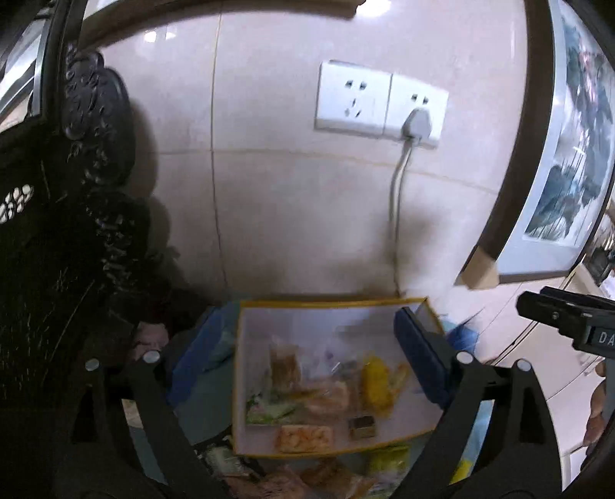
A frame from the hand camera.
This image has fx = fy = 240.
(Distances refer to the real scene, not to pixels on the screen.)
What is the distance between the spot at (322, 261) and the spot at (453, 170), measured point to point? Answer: 0.254 m
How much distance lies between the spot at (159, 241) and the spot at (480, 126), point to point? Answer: 0.545 m
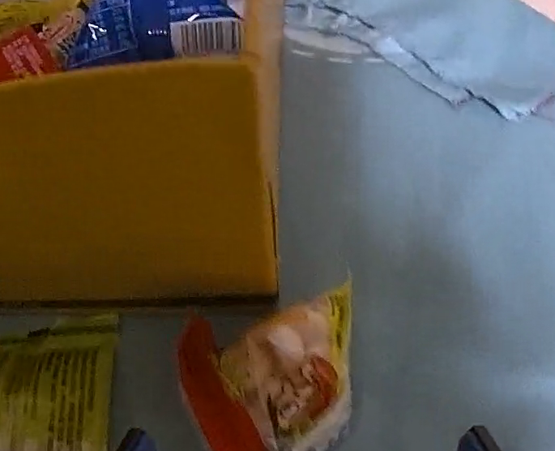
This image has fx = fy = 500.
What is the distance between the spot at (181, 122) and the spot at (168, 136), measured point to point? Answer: 0.006 m
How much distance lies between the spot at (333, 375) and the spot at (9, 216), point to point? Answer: 0.105 m
